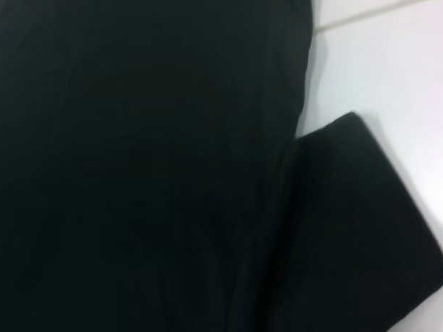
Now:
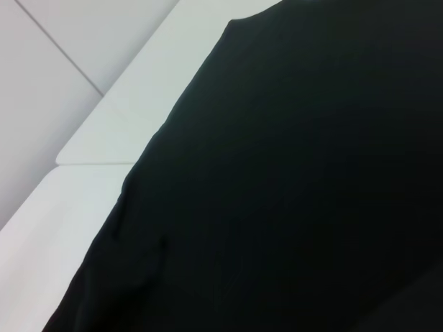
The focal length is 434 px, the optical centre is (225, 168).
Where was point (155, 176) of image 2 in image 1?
out of view
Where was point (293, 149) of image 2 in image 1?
[36, 108]
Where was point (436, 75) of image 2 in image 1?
[147, 13]
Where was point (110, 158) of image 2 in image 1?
out of view
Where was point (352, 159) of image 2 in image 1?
[84, 105]
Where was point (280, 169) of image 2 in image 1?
[26, 131]
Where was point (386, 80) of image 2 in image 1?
[111, 26]
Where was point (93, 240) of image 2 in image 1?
out of view
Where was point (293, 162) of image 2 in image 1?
[36, 121]
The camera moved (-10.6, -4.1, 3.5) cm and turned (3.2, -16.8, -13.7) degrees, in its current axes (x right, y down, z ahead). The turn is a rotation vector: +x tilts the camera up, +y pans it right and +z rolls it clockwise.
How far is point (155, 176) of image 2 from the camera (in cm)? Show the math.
In image 1: out of view, so can't triangulate
Depth by eye ≈ 54.0 cm
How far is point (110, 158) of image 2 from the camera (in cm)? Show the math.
In image 1: out of view, so can't triangulate
Depth by eye ≈ 64.6 cm
